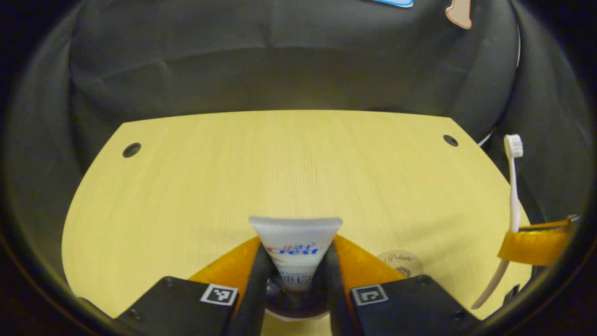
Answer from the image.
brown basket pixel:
not in this picture
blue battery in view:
false
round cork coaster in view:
true
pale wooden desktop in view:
true
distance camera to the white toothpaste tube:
9.9cm
